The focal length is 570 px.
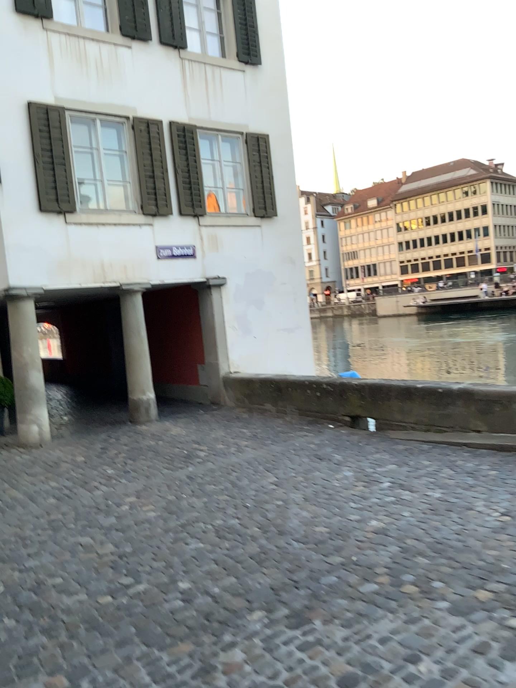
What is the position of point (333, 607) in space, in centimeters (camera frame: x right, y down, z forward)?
(39, 137, 288)

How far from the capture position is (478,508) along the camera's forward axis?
4117mm

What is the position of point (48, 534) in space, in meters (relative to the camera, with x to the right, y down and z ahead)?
(-1.57, 1.50, 4.31)

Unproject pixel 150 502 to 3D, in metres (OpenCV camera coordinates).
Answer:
(-0.90, 1.41, 4.83)

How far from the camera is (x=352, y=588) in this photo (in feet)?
10.0

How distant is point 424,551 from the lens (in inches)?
136

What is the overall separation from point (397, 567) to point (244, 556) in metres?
0.94

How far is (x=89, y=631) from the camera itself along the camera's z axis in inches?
112

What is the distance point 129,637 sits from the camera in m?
2.77

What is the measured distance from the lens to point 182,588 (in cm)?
322

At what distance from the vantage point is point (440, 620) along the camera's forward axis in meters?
2.67

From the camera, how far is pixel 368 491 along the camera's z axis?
4.66 m

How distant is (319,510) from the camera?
4312 millimetres

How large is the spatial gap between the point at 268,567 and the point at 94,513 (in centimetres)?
193
